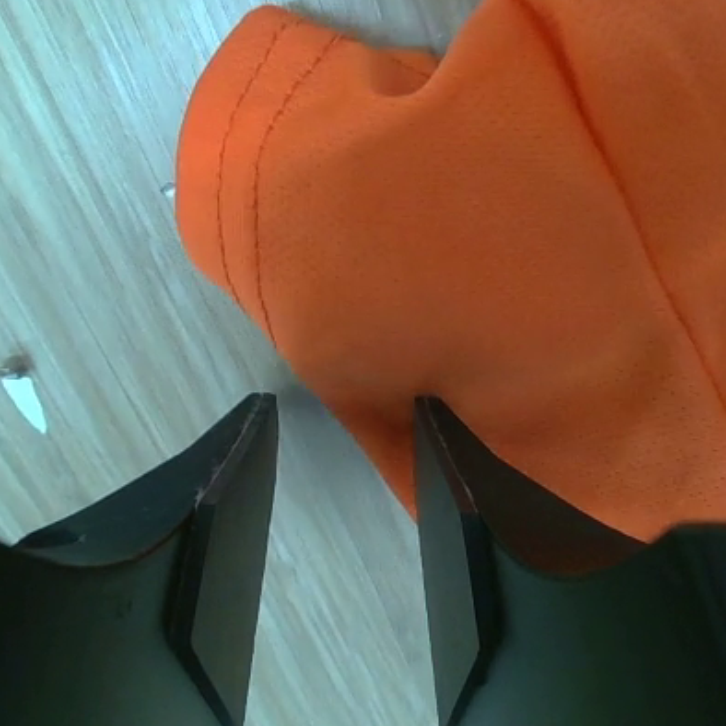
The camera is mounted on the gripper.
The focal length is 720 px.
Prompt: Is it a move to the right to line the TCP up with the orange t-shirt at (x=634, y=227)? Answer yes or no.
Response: yes

